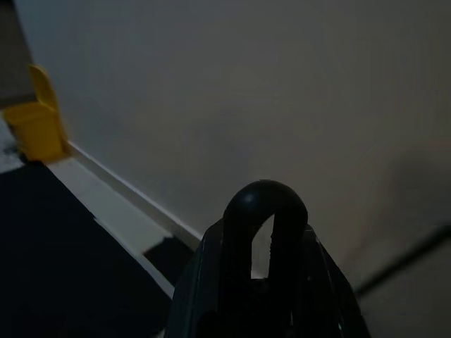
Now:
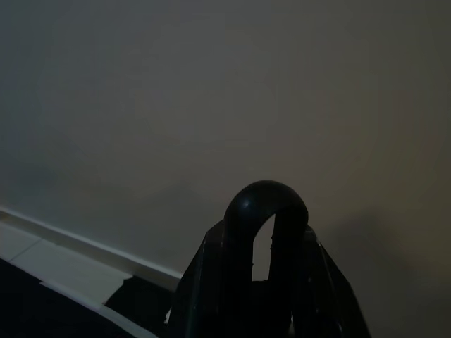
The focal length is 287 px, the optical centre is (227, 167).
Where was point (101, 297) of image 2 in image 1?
[141, 246]
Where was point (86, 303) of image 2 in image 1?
[128, 247]
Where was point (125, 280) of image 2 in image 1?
[165, 238]
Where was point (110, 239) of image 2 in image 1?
[160, 197]
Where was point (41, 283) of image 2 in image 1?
[94, 219]
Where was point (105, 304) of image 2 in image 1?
[143, 254]
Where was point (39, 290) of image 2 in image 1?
[93, 225]
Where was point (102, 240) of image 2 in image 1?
[152, 196]
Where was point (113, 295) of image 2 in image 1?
[152, 248]
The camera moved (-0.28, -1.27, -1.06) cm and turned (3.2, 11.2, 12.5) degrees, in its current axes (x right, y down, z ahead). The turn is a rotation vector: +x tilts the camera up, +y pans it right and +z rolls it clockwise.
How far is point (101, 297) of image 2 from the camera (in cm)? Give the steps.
In image 1: (141, 246)
Lens distortion: small
With the camera's turn undone = (141, 246) rotated by (-3.2, -11.2, -12.5) degrees = (97, 295)
Disparity in x = 97 - 101 = -4 px, too small to triangulate
Depth by eye: about 92.5 cm
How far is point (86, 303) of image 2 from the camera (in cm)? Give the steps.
In image 1: (128, 247)
Lens distortion: small
With the camera's turn undone = (128, 247) rotated by (-3.2, -11.2, -12.5) degrees = (82, 301)
Disparity in x = 82 - 86 = -4 px, too small to triangulate
Depth by eye: about 91.0 cm
